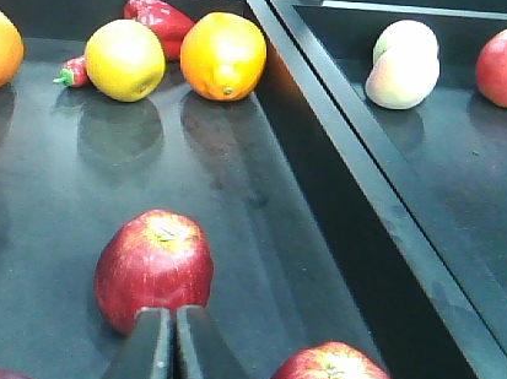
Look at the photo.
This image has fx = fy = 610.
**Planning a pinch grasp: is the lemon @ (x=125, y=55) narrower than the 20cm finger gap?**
yep

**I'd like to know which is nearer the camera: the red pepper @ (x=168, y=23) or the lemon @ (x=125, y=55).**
the lemon

